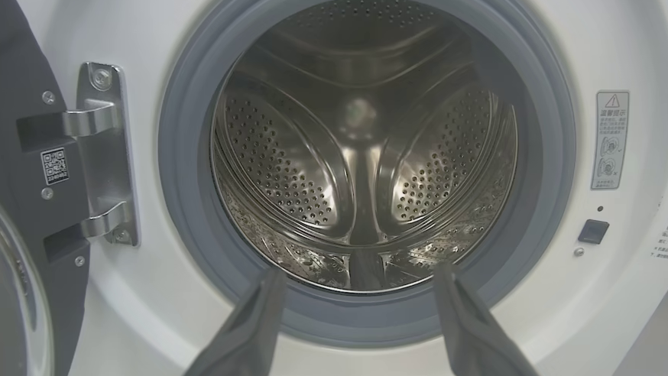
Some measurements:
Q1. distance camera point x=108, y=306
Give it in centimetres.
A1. 31.7 cm

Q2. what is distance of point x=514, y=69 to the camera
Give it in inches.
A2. 9.9 in

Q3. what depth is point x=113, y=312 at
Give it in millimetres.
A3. 319 mm

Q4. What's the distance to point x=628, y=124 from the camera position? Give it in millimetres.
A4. 261 mm

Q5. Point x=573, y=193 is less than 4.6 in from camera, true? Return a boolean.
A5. false

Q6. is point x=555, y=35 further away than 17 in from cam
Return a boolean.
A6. false

